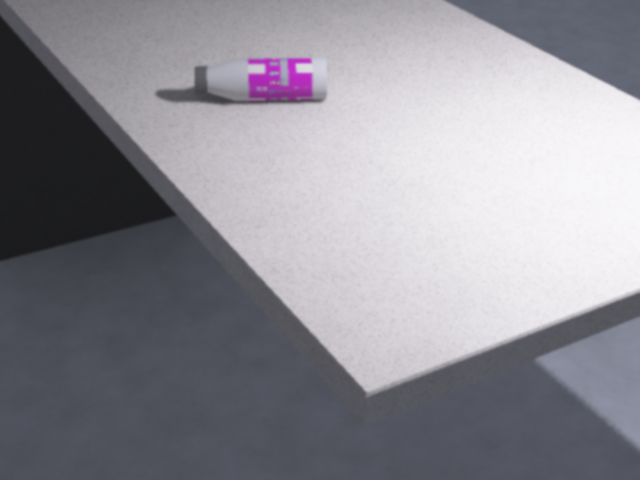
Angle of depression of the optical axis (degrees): 31°
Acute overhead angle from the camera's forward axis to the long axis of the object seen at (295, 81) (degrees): 86°
